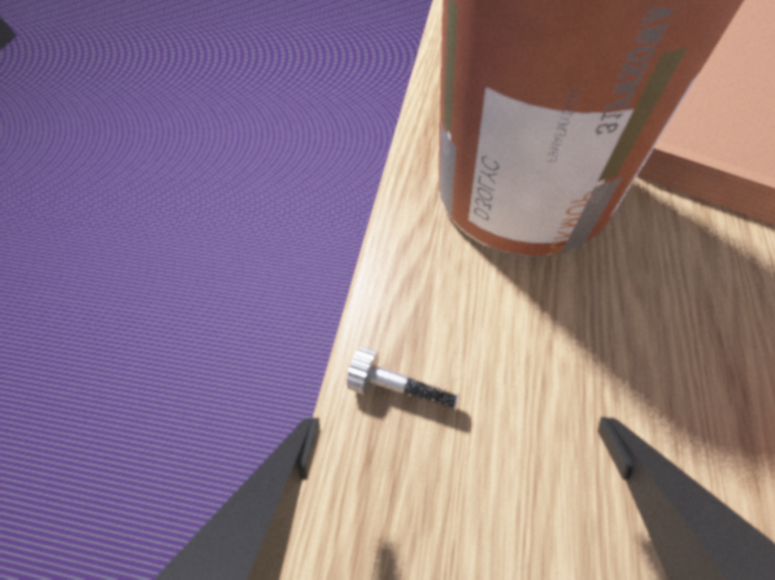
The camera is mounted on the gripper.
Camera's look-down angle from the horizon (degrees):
62
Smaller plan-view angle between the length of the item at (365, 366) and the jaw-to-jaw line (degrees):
19
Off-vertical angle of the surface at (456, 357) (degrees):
90
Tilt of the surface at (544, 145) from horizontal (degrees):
90
